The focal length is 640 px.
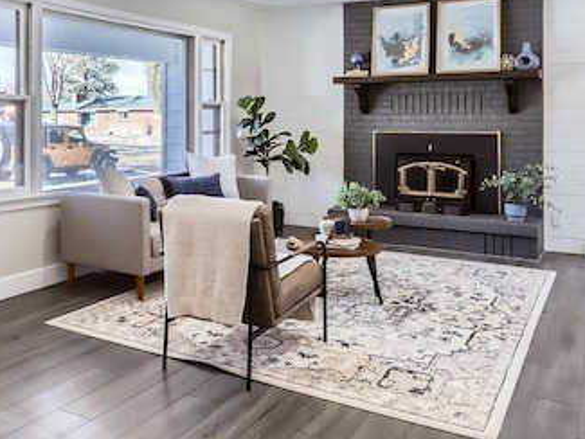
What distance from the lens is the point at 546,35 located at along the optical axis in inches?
244

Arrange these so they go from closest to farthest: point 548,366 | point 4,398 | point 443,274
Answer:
point 4,398
point 548,366
point 443,274

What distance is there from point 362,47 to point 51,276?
4.09 meters

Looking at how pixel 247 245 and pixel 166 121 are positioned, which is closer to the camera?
pixel 247 245

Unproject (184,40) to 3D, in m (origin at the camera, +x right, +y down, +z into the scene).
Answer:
(-1.05, -1.74, 6.00)

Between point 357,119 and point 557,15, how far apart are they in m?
2.10

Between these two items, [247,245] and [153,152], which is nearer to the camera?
[247,245]

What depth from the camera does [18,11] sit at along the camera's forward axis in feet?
13.6

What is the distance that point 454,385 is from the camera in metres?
3.12

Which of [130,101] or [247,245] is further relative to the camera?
[130,101]

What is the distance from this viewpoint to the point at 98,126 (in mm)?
5080

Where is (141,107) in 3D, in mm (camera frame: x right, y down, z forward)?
(-1368, -1016, 5583)

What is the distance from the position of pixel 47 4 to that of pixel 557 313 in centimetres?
399

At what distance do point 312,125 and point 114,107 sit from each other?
2653 mm

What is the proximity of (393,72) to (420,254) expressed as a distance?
1.94 meters

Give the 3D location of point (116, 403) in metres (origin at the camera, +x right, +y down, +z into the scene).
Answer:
(-0.77, 0.79, 2.76)

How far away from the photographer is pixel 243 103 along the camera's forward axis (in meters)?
6.72

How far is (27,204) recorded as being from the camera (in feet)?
14.1

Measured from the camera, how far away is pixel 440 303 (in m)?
4.45

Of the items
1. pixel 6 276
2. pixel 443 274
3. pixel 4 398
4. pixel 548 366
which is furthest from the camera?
pixel 443 274

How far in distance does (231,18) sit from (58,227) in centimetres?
318

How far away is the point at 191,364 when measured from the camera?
324 centimetres

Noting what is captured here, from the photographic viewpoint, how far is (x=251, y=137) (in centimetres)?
685
